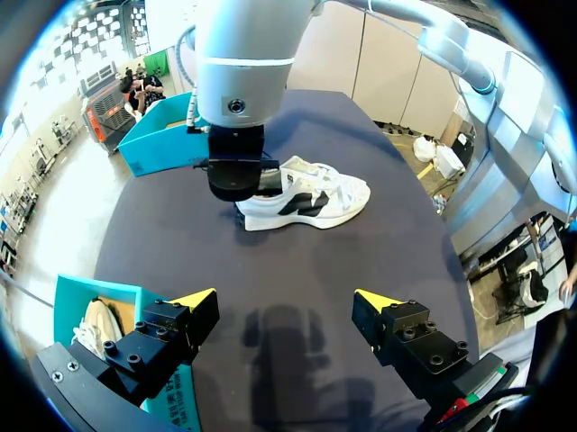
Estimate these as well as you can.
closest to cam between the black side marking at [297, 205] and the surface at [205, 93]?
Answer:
I'd say the surface at [205, 93].
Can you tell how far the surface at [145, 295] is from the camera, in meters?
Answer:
About 0.178m.
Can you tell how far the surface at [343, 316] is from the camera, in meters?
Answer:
0.293m.
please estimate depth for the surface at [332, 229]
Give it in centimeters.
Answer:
Its depth is about 39.2cm.
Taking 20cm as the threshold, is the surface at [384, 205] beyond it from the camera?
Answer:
yes
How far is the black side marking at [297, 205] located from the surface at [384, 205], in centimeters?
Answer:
About 24.0cm apart.
